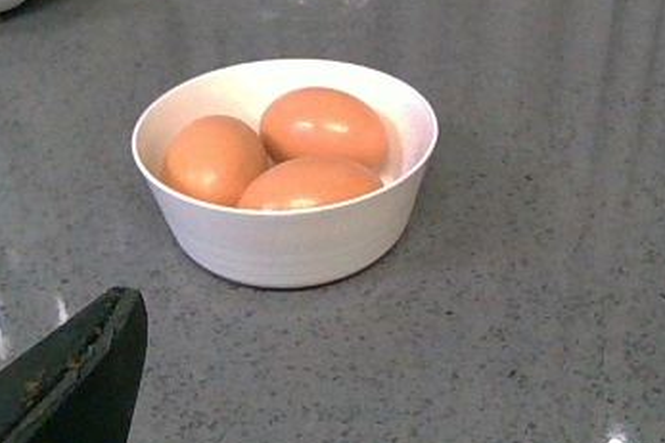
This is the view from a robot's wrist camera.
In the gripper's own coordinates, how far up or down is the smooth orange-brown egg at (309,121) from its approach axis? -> down 3.3 inches
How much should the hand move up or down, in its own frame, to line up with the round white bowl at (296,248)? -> down 3.7 inches
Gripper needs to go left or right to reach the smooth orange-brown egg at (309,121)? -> left
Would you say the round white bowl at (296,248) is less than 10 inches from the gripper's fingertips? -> yes
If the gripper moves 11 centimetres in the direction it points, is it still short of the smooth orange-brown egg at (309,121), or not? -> yes
